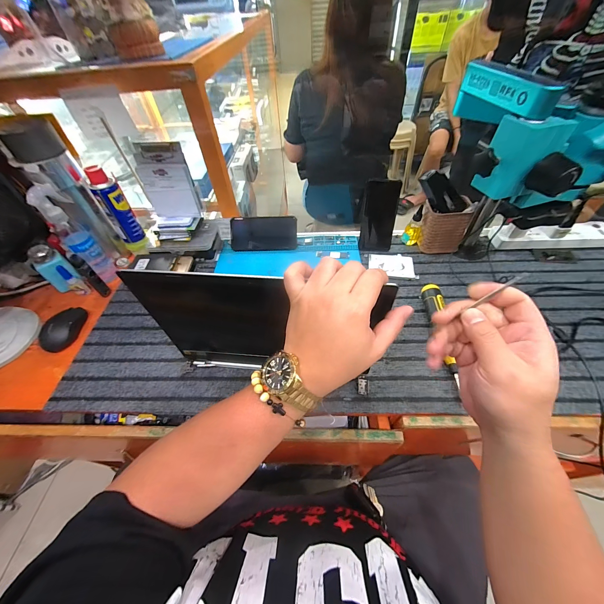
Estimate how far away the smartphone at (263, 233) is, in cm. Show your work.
Edges: (230, 234), (297, 232)
Actual size across the line of sight ≈ 16.2 cm
Size in pixels = sqrt((297 - 230)^2 + (234 - 232)^2) = 67 px
Focal length ≈ 270 px
Depth = focal length * actual size / size in pixels = 270 * 16.2 / 67 = 65.3 cm
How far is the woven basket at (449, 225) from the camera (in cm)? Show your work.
Edges: (426, 201), (427, 254)
Actual size across the line of sight ≈ 11.9 cm
Size in pixels = sqrt((427 - 426)^2 + (254 - 201)^2) = 53 px
Depth = focal length * actual size / size in pixels = 270 * 11.9 / 53 = 60.6 cm
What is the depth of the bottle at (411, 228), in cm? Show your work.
Edges: (421, 205), (411, 246)
Actual size across the line of sight ≈ 10.0 cm
Size in pixels = sqrt((421 - 411)^2 + (246 - 205)^2) = 42 px
Depth = focal length * actual size / size in pixels = 270 * 10.0 / 42 = 64.3 cm
